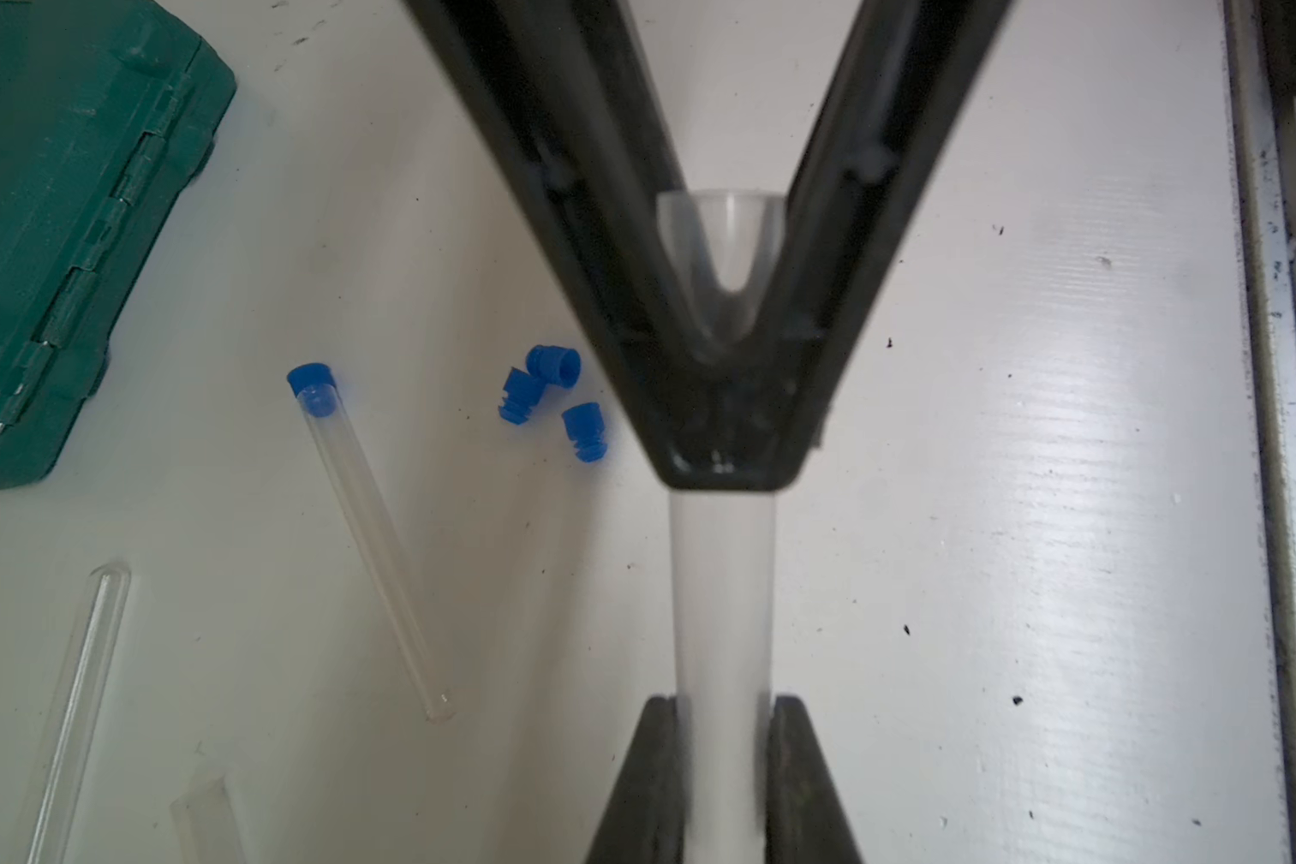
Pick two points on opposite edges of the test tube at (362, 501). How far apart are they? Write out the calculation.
Real size ≈ 16.2 cm
Endpoints: (306, 365), (451, 716)
Apparent size = √((451 − 306)² + (716 − 365)²) = 380 px
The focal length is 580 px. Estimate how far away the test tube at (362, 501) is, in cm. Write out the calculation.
Depth = focal length × real size ÷ apparent size = 580 × 16.2 ÷ 380 = 24.7 cm
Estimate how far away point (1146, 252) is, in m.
0.231
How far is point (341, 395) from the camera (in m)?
0.269
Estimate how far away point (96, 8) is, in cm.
28.7
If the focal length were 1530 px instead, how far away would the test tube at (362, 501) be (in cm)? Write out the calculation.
Depth = focal length × real size ÷ apparent size = 1530 × 16.2 ÷ 380 = 65.2 cm
